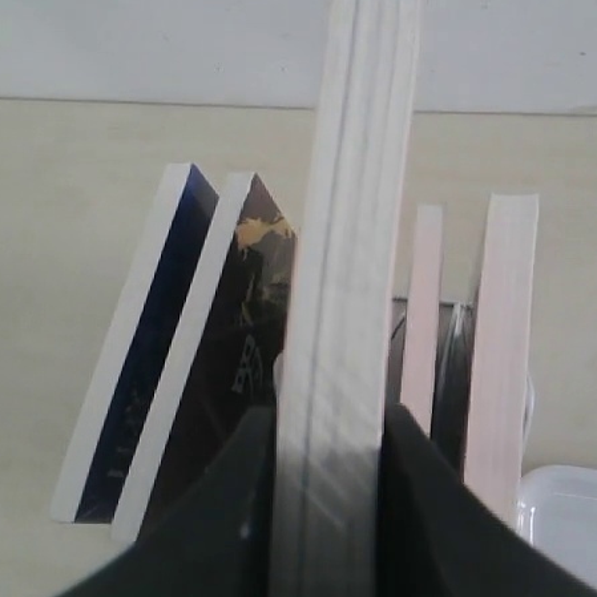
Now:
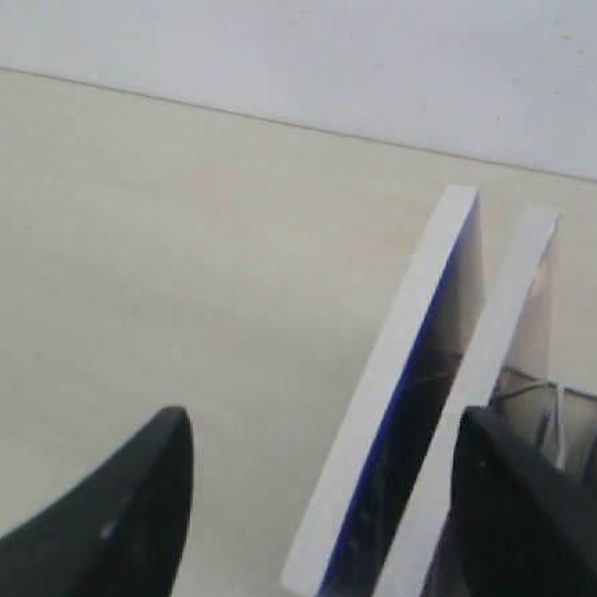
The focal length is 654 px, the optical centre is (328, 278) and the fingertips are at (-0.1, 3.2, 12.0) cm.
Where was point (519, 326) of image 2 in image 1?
[226, 269]
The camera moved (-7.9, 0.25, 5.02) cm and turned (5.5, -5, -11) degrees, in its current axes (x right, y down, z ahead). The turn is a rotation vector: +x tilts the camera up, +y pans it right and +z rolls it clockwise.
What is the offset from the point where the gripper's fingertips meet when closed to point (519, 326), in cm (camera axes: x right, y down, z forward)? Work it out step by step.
Match in image 1: (226, 269)
Lens distortion: small
With the camera's turn undone = (226, 269) rotated by (-5.5, 5, 11) degrees = (281, 318)
Shift in x = 281 - 519 = -238 px
Pixels from centre = 281 - 328 = -47 px
Depth = (focal length * move right - pixels from centre * move ahead) / shift = (654 * (-7.9) - (-47) * 5.02) / (-238) = (-5166.6 - (-235.94)) / (-238) = -4930.66 / (-238) = 20.7 cm
Right of the camera = (x - centre x) * depth / focal length = (519 - 328) * 20.7 / 654 = 6.0 cm
Down from the camera = (y - centre y) * depth / focal length = (326 - 278) * 20.7 / 654 = 1.5 cm
From the fingertips = (right, down, depth) - fingertips = (6.0, 1.5, 20.7) - (-0.1, 3.2, 12.0) = (6.1, -1.7, 8.7) cm
Would the fingertips close on that exact spot? no
